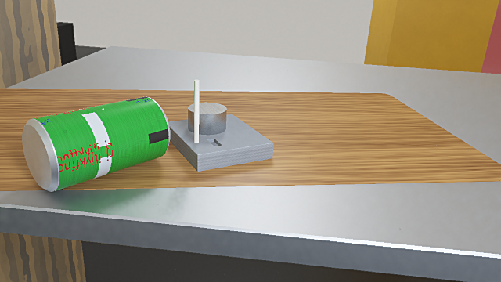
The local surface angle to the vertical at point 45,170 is 0 deg.
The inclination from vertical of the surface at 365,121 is 90 deg.
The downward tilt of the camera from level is 22 deg.
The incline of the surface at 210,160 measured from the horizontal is 90 deg.
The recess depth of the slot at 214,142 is 0.004 m.
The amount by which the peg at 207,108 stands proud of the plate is 0.025 m.
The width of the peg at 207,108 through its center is 0.045 m.
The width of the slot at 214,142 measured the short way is 0.009 m.
